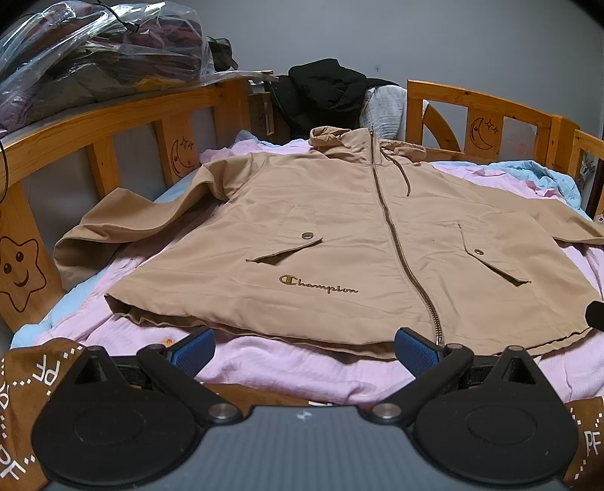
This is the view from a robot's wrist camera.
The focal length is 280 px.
Need to know if the tan hooded Champion jacket at (340,234) is further from the camera than the spot at (391,87). Answer yes or no.
No.

Estimate, in the real 3D scene, the distance from the tan hooded Champion jacket at (340,234) to the wooden bed rail at (113,125).
44.1 centimetres.

What depth would a depth sensor at the camera report for the spot at (193,33)?
39.8 centimetres.

Tell me the distance from the viewpoint to the wooden bed rail at (113,125).
36.5 centimetres.

Estimate depth: the spot at (535,262).
30.3 centimetres.

